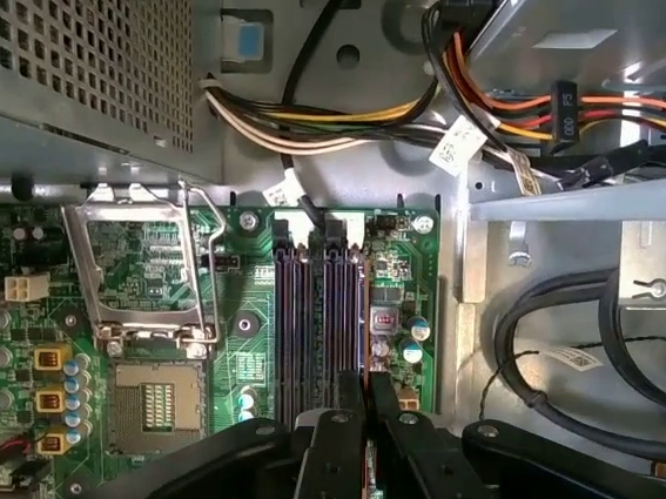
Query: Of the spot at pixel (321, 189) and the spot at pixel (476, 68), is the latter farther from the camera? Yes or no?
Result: no
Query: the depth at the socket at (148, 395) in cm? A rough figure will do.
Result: 20 centimetres
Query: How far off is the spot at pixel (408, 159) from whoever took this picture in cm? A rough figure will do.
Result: 20 centimetres
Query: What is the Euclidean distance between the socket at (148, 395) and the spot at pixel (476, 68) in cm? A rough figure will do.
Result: 18 centimetres
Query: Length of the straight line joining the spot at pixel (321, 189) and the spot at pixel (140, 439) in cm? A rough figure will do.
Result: 13 centimetres
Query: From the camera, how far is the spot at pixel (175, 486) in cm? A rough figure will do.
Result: 9 centimetres
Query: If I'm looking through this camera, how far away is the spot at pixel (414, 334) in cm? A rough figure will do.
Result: 19 centimetres
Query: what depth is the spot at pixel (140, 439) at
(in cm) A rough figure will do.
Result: 20 centimetres
